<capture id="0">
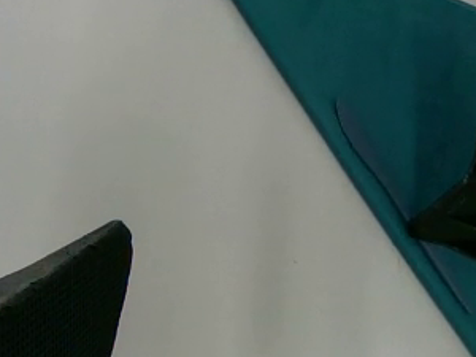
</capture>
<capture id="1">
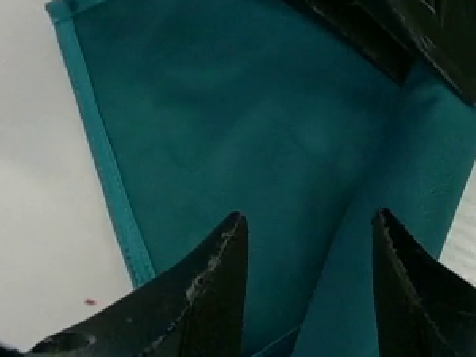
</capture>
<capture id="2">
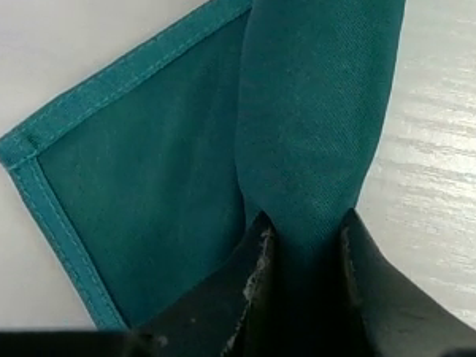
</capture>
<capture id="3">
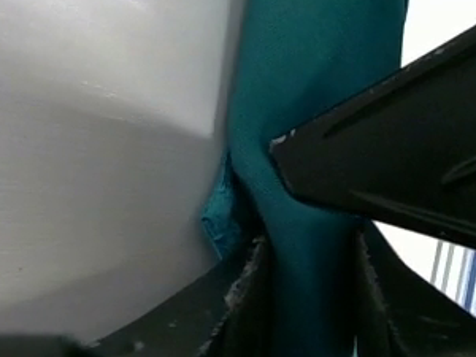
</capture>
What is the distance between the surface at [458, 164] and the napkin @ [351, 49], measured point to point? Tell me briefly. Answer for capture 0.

Approximately 5.1 in.

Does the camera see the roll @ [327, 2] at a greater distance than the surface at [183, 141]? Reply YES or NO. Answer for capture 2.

NO.

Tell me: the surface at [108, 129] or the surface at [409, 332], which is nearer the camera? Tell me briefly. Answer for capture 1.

The nearer one is the surface at [409, 332].

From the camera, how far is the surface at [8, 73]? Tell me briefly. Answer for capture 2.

Approximately 7.1 in.

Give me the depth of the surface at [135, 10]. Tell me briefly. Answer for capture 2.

Roughly 6.9 in.

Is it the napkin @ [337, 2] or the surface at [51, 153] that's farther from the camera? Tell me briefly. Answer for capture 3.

The napkin @ [337, 2] sits farther back.

